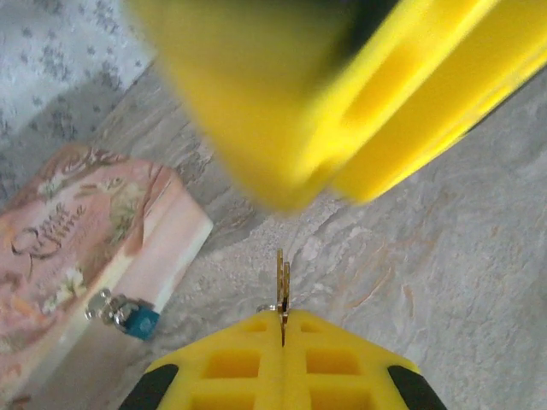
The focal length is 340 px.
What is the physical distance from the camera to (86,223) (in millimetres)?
284

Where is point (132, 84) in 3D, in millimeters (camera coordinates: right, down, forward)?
(-239, -207, 574)

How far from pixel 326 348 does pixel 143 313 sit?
25.0cm

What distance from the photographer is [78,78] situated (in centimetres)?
51.1

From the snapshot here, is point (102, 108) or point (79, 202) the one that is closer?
point (79, 202)

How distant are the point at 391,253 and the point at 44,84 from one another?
1.684 ft

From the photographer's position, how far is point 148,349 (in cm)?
29.5

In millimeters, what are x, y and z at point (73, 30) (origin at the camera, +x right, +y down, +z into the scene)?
(-295, -259, 492)

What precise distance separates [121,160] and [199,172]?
0.103 m

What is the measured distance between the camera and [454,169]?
0.306 meters

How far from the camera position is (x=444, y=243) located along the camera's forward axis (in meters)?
0.272

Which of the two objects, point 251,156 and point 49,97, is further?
point 49,97

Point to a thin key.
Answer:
(279, 274)

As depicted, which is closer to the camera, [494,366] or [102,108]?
[494,366]

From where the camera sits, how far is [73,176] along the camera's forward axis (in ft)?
1.075

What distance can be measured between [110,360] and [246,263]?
0.460 feet

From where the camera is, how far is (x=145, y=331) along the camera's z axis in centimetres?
28.6

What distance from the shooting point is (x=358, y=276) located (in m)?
0.278
